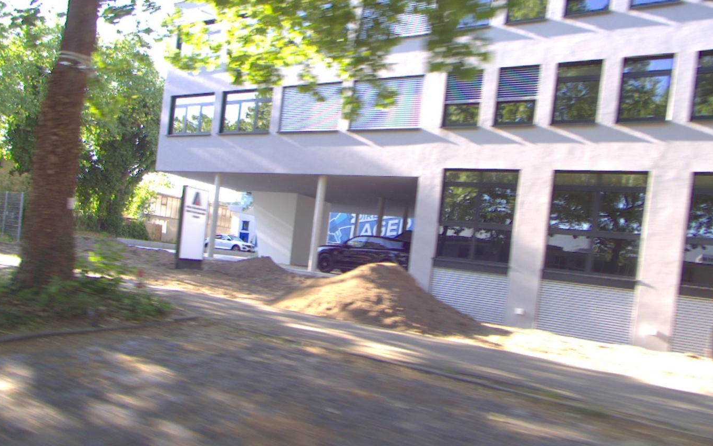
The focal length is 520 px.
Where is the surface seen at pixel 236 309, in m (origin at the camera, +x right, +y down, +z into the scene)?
(-2.24, 1.55, 9.49)

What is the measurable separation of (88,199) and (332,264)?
140ft

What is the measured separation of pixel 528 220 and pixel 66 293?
1372cm

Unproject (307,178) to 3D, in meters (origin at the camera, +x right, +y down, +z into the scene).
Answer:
(-2.07, -1.77, 21.98)

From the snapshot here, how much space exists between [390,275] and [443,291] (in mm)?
6901

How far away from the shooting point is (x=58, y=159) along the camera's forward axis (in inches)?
271

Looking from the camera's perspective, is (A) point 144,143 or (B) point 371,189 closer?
(B) point 371,189

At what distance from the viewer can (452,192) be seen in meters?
20.8

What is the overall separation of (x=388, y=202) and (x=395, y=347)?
65.0 ft

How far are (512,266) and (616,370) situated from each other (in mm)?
8831

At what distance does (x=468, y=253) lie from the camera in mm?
17836

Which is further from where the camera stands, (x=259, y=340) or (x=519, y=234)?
(x=519, y=234)

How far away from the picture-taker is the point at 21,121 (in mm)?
40045

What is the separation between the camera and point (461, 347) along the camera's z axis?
314 inches

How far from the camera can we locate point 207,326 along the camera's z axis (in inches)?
304

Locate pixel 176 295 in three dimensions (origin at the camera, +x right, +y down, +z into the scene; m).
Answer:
(-3.64, 1.41, 10.25)

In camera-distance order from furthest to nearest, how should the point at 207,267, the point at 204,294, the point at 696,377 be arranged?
the point at 207,267 > the point at 204,294 > the point at 696,377

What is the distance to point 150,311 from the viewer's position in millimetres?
7531

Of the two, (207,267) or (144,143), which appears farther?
(144,143)

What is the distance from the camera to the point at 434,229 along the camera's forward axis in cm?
1829

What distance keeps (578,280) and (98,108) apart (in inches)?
537

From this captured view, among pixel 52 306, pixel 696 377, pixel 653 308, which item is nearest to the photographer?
pixel 52 306

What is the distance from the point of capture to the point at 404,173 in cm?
1909
